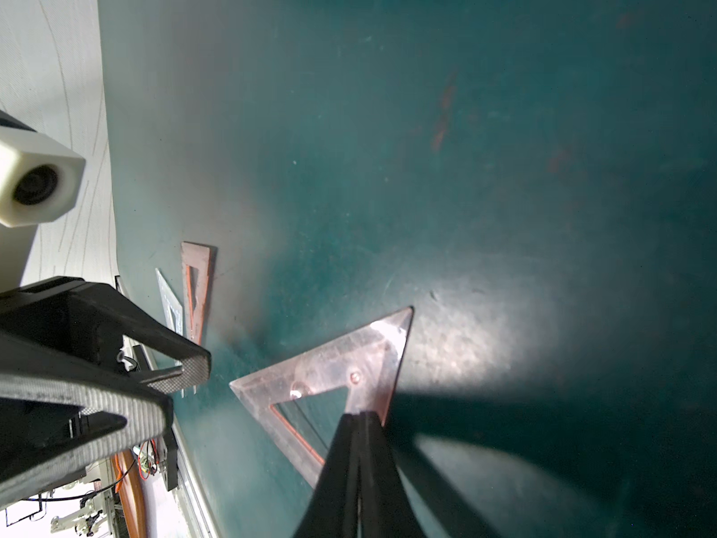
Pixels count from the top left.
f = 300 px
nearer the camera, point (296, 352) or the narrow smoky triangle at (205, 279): point (296, 352)
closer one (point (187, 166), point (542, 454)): point (542, 454)
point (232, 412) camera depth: 19.6 cm
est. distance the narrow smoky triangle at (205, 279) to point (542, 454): 20.3 cm
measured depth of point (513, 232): 6.8 cm
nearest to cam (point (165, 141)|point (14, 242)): point (14, 242)
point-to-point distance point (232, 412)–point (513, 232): 19.7 cm
